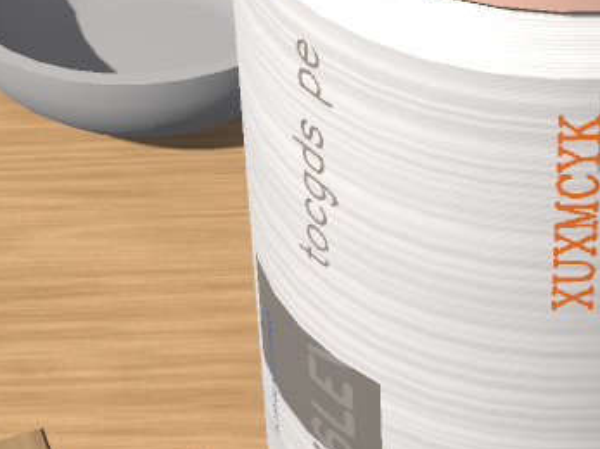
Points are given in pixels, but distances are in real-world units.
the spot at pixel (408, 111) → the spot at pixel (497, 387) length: 4.5 cm.
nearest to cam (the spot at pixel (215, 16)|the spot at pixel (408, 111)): The spot at pixel (408, 111).
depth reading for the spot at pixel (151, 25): 47.0 cm.
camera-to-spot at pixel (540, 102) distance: 28.1 cm.
